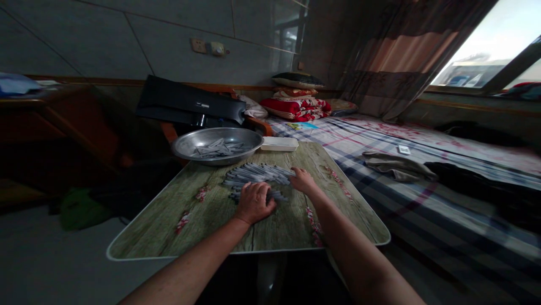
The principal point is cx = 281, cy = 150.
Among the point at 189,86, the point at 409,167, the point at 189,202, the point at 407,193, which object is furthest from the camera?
the point at 189,86

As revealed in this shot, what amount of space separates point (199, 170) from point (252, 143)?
0.958ft

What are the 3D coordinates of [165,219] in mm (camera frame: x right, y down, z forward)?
(-303, 240, 342)

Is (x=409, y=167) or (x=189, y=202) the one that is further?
(x=409, y=167)

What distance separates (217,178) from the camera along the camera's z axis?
19.50 inches

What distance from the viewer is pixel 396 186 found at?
0.59 m

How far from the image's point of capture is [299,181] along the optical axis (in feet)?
1.29

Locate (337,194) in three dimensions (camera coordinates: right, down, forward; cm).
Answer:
(20.0, 20.8, 47.1)

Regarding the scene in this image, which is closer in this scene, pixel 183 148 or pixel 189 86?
pixel 183 148

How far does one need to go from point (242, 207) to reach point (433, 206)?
0.72 meters

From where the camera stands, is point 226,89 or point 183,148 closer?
point 183,148

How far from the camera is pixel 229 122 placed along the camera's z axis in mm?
1061

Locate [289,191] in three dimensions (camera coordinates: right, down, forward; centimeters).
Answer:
(2.9, 19.1, 46.2)

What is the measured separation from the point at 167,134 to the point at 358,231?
993mm

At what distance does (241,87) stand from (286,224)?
1426 millimetres

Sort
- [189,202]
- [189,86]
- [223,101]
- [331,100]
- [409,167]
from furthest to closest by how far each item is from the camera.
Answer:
[331,100] > [223,101] > [189,86] > [409,167] > [189,202]

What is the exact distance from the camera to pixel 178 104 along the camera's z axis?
869 mm

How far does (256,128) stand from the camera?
4.294ft

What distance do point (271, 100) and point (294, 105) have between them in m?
0.34

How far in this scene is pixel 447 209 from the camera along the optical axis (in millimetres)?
493

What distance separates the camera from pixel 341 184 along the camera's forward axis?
52.0cm

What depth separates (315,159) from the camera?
67.0 centimetres

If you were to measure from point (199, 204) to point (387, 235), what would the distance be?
539 mm
